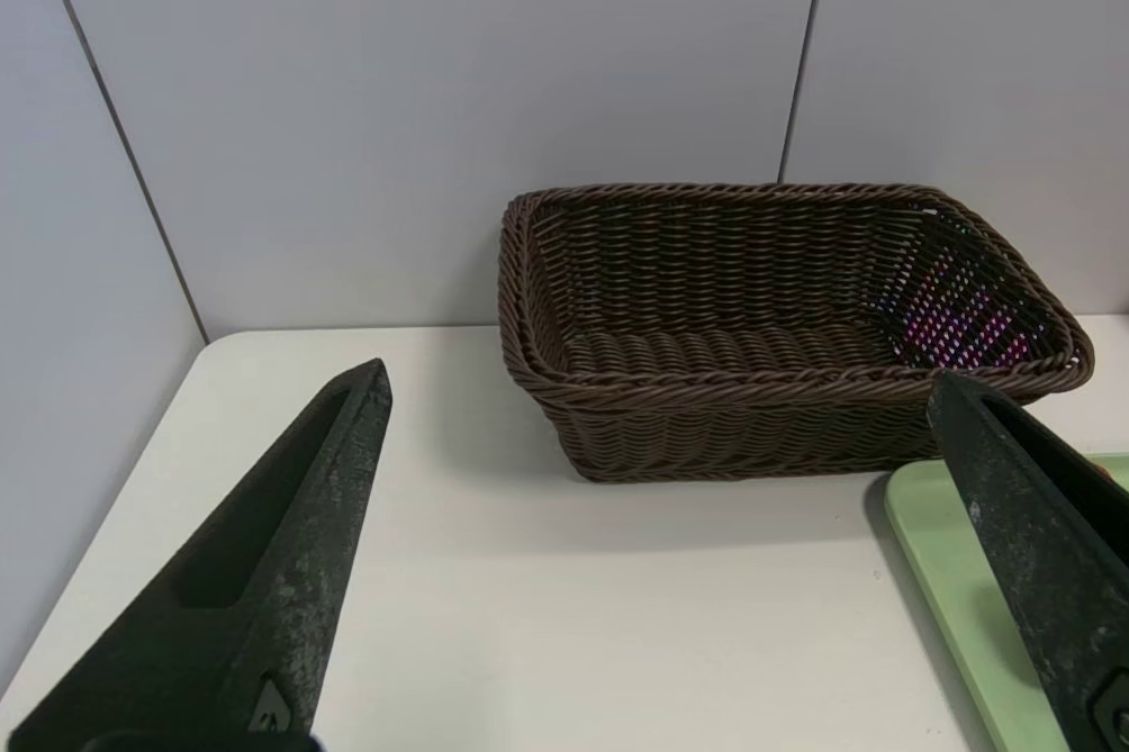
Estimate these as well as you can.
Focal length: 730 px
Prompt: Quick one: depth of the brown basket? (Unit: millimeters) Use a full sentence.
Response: In this image, the depth of the brown basket is roughly 511 mm.

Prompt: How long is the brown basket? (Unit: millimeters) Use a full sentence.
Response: A ruler laid along the brown basket would read about 294 mm.

